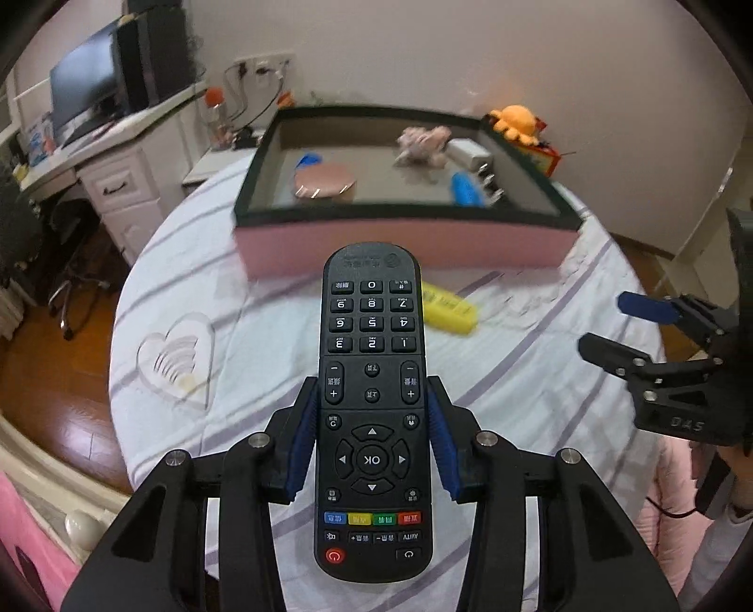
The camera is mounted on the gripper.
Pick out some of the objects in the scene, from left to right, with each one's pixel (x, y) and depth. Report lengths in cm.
white drawer cabinet: [131, 228], 70.7 cm
clear plastic bottle: [220, 136], 84.3 cm
pink box: [276, 234], 17.4 cm
pink round object: [323, 180], 18.5 cm
pink plush toy: [417, 145], 27.9 cm
yellow highlighter: [443, 310], 18.3 cm
orange octopus toy: [516, 122], 82.5 cm

